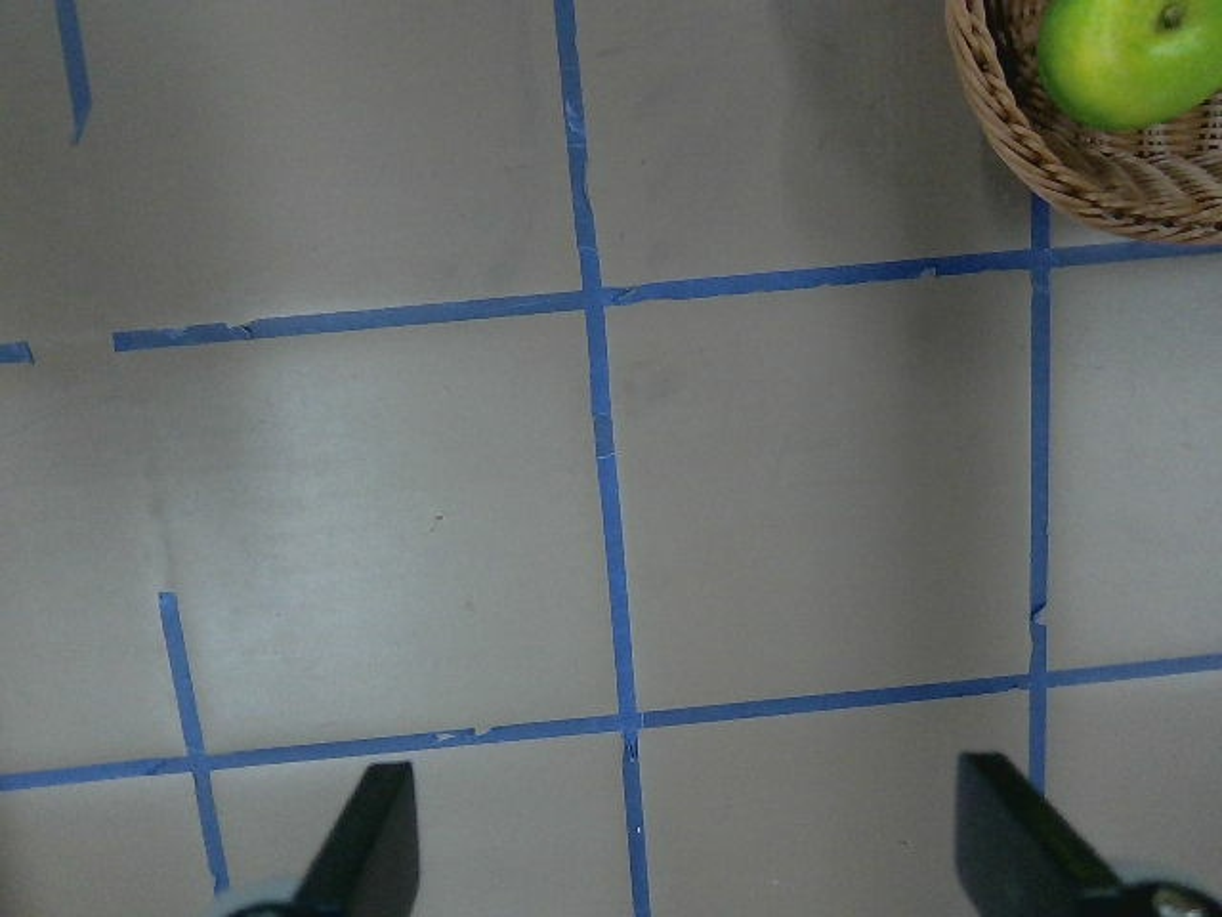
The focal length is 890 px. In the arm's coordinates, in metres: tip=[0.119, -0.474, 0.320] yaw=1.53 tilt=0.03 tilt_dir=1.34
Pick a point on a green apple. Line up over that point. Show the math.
Green apple: at (1127, 65)
Where the gripper would land: (620, 496)
Gap right in the picture ≈ 0.215 m
Gap up in the picture ≈ 0.193 m
Picture right, in the arm's axes = (cos(yaw), sin(yaw)) = (cos(1.53), sin(1.53)) = (0.041, 0.999)
Picture up, in the arm's axes = (-sin(yaw), cos(yaw)) = (-0.999, 0.041)
Move = gap right * picture right + gap up * picture up = 0.215 * (0.041, 0.999) + 0.193 * (-0.999, 0.041) = (-0.184, 0.223) m
Target = tip + move = (0.119, -0.474) + (-0.184, 0.223) = (-0.065, -0.251) m
Length of the move = sqrt((-0.184)^2 + 0.223^2) = 0.289 m
Lined up to begin with (within 0.02 m)? 0.289 >= 0.02, so no
